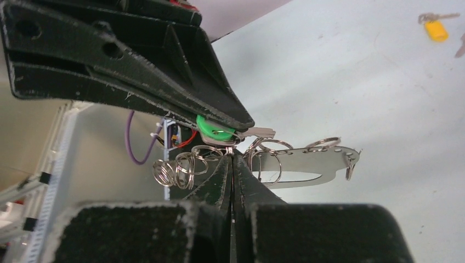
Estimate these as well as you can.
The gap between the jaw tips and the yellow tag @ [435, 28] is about 444mm.
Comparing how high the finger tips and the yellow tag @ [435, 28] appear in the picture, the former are lower.
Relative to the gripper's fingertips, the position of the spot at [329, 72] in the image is higher.
